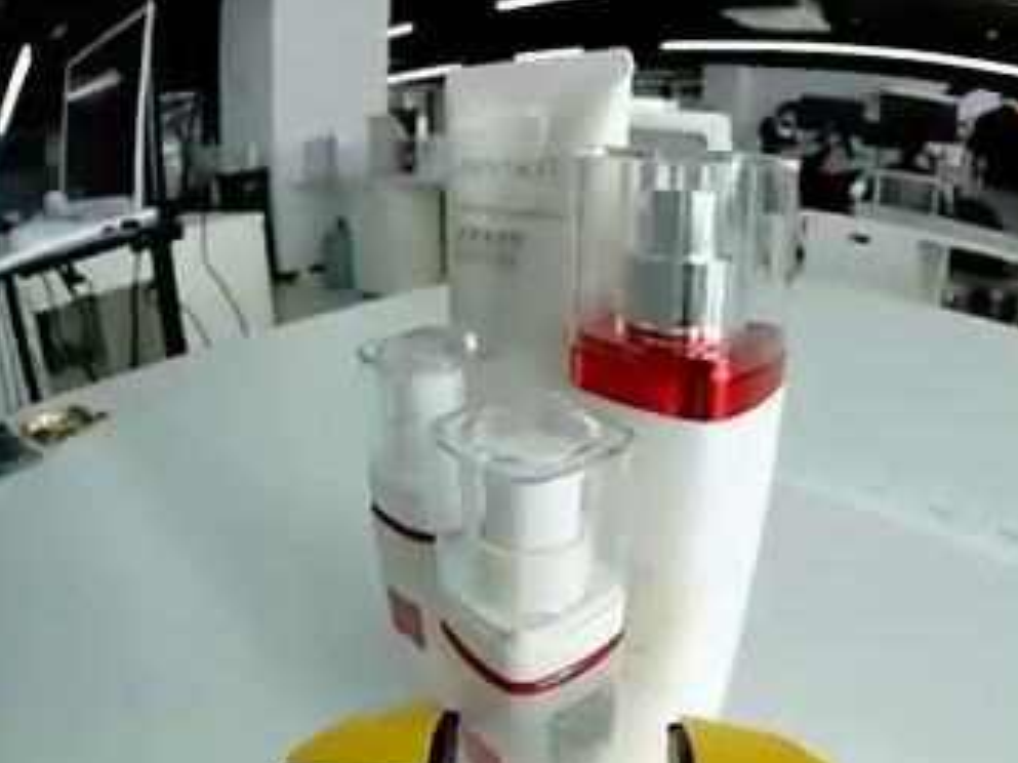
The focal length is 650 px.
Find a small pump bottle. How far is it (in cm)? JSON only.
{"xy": [530, 638], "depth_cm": 9.8}
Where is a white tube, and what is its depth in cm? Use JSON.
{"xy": [536, 186], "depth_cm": 13.4}
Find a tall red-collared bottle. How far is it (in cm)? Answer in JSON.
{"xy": [672, 481], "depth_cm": 11.4}
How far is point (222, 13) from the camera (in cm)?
388.5
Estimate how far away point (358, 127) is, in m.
3.797
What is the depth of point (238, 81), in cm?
393.4
